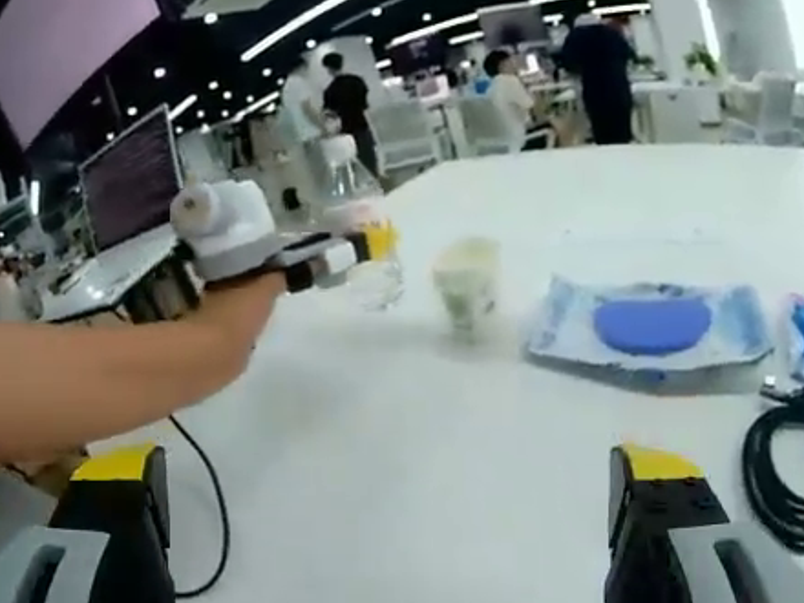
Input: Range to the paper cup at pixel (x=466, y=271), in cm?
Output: Roughly 32.0 cm.
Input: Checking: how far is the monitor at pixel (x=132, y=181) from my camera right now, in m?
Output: Somewhere near 0.643 m.
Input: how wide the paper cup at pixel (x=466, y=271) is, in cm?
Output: About 5.4 cm, judging by the image.
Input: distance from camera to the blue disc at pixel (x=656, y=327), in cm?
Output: It's about 25.8 cm away.
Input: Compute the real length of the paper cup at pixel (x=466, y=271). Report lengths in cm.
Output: 9.3 cm end to end.
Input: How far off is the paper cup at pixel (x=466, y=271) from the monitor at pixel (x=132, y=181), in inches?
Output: About 27.0 in apart.
